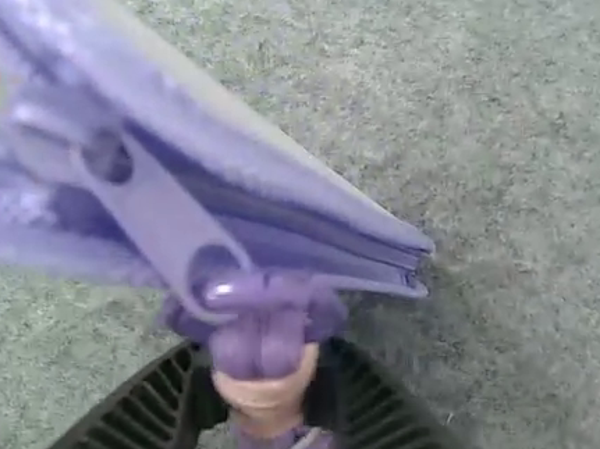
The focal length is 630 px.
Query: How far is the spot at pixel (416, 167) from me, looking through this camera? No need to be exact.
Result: 27 centimeters.
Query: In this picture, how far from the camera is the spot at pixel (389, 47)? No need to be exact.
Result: 31 centimeters.
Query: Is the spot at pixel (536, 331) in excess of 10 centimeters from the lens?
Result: Yep.
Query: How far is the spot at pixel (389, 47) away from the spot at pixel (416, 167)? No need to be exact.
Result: 7 centimeters.
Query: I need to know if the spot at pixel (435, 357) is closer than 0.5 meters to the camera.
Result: Yep.
